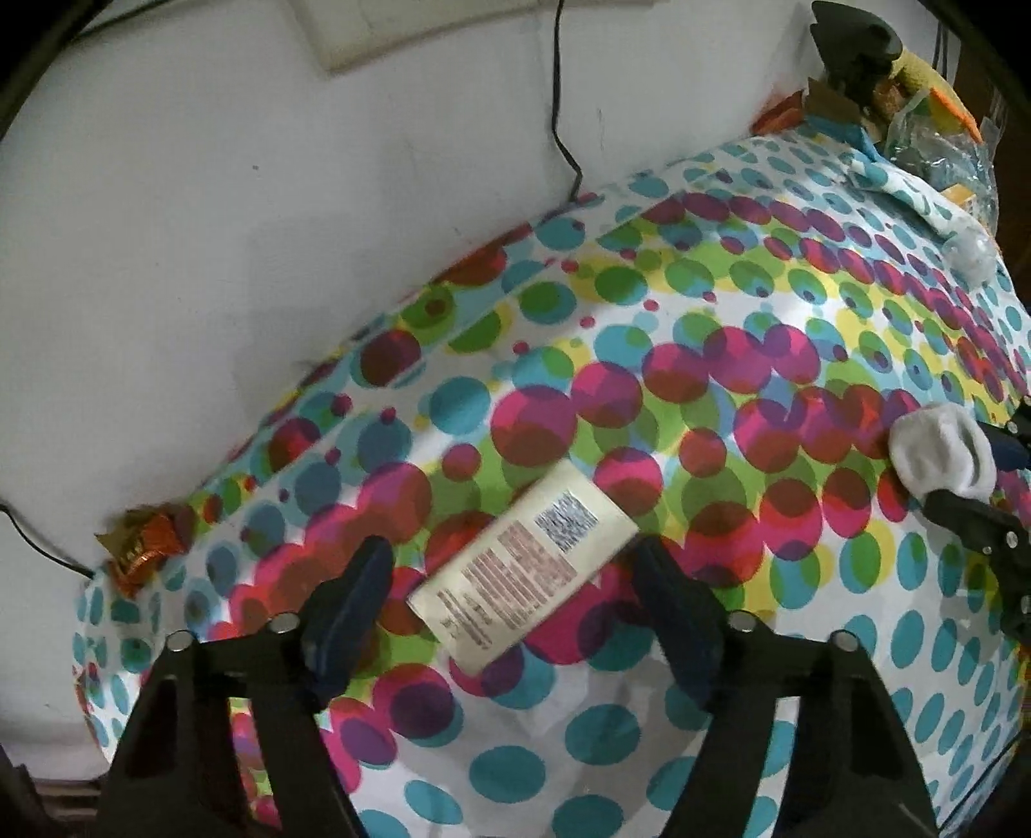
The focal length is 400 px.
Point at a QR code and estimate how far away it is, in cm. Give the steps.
Position in the image: (567, 519)
Edge pixels: (549, 537), (582, 504)
Apparent size = sqrt((582 - 549)^2 + (537 - 504)^2) = 47 px
True size: about 1.2 cm
Distance = focal length * true size / apparent size = 400 * 1.2 / 47 = 10.2 cm
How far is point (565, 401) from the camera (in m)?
0.147
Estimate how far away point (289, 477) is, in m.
0.155
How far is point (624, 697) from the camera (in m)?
0.105
